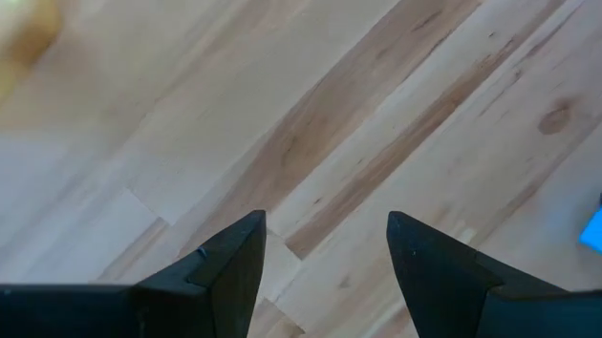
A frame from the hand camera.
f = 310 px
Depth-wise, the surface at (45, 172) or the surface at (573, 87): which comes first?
Measured from the camera, the closer of the surface at (45, 172) and the surface at (573, 87) is the surface at (45, 172).

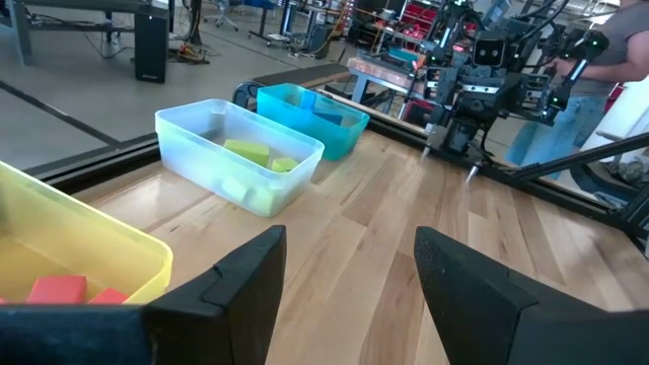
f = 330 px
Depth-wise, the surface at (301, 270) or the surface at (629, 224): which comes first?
Measured from the camera, the closer of the surface at (301, 270) and the surface at (629, 224) is the surface at (301, 270).

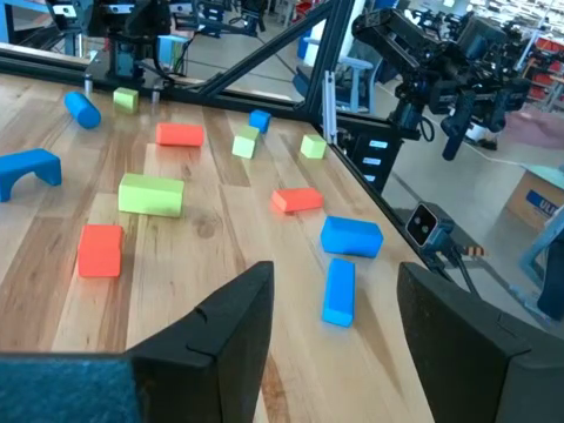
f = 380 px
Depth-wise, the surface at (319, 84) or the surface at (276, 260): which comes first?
Measured from the camera, the closer of the surface at (319, 84) and the surface at (276, 260) is the surface at (276, 260).

